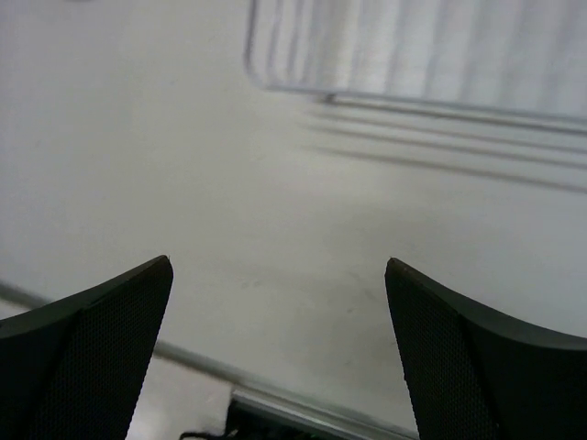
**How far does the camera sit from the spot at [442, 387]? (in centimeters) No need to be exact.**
~9 cm

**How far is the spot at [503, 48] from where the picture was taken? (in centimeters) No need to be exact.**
~29 cm

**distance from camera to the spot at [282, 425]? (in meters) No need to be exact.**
~0.39 m

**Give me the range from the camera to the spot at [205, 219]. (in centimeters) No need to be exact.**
~39 cm

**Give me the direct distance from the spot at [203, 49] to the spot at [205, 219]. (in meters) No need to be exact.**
~0.17 m

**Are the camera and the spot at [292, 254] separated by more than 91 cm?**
No

